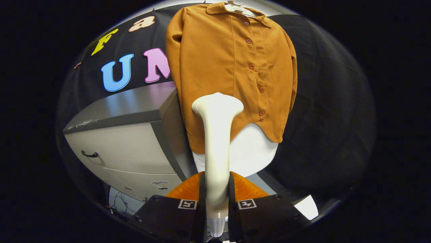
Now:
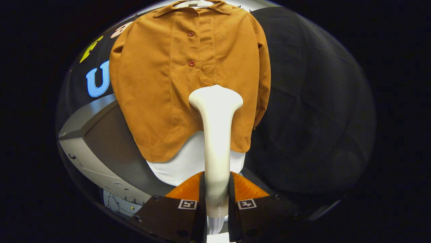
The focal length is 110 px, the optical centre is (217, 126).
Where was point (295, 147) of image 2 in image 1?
[309, 144]
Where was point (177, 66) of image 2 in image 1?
[240, 67]
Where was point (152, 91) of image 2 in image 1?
[219, 85]
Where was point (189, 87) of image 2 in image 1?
[251, 86]
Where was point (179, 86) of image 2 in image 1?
[242, 84]
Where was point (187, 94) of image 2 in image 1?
[249, 91]
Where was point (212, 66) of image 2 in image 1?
[265, 72]
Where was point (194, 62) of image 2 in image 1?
[253, 66]
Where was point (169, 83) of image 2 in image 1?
[234, 81]
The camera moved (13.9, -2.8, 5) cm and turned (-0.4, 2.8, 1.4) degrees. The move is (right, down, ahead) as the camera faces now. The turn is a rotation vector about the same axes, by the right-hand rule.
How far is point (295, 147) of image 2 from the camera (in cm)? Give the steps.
Match in image 1: (309, 144)
Lens distortion: too large to triangulate
Depth by eye ~ 55.7 cm
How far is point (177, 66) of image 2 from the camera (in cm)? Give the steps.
Match in image 1: (240, 67)
Lens distortion: too large to triangulate
Depth by eye ~ 20.7 cm
